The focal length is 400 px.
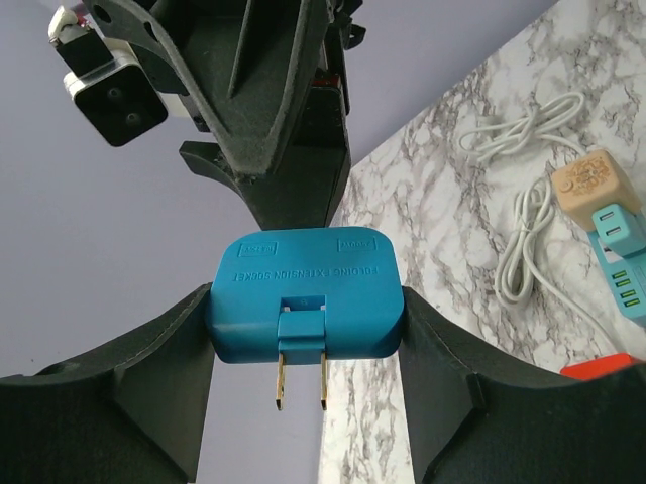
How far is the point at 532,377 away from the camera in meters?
0.069

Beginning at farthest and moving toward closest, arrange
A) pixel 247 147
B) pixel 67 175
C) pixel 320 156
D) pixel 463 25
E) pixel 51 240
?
pixel 463 25, pixel 67 175, pixel 51 240, pixel 320 156, pixel 247 147

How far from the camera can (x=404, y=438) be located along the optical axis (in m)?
0.589

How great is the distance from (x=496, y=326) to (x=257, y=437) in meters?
0.443

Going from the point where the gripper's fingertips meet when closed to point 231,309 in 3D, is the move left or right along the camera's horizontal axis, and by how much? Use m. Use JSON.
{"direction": "left", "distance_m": 0.023}

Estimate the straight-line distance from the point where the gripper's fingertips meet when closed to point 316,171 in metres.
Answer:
0.078

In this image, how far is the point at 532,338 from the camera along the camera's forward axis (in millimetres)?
481

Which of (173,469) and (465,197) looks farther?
(465,197)

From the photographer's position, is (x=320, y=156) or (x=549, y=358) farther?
(x=549, y=358)

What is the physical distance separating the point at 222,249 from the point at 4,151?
37.3 cm

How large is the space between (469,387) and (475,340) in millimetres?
26

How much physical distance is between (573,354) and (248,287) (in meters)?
0.440

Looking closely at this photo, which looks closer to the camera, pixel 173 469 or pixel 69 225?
pixel 173 469

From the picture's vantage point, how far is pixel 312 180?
0.199 m

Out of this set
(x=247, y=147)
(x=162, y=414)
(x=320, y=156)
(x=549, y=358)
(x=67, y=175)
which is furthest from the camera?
(x=67, y=175)

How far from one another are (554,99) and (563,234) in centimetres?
20.4

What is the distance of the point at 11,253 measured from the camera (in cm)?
56.5

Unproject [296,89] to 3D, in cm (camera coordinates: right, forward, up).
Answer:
(-1.0, 12.5, 5.0)

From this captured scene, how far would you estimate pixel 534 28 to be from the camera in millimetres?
667

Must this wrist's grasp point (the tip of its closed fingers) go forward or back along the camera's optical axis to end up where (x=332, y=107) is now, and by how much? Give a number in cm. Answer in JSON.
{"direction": "forward", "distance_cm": 4.1}

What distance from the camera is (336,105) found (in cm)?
18.9

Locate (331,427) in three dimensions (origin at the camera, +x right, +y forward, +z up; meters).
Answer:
(0.010, 0.738, -0.338)

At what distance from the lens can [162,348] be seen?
9.1 centimetres

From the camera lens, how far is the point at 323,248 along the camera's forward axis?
14.6cm

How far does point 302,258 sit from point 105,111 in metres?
0.161

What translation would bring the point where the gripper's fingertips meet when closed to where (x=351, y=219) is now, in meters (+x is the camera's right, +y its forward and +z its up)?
(0.068, 0.803, 0.085)

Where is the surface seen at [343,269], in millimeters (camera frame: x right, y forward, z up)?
(6, 136, -8)
